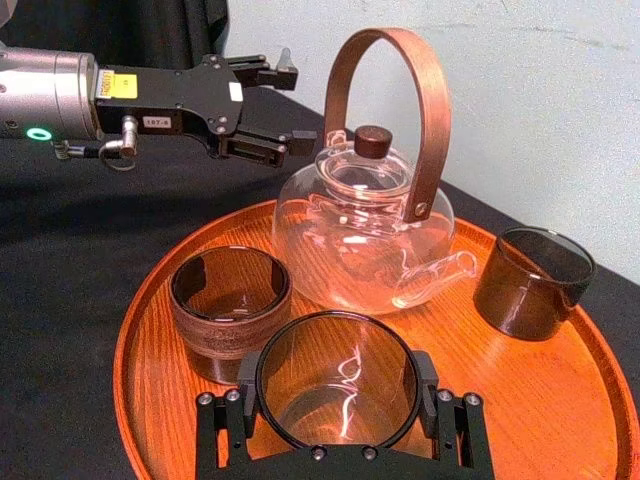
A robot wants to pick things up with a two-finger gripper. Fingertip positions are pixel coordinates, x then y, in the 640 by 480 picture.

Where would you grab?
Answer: [[472, 258], [592, 311]]

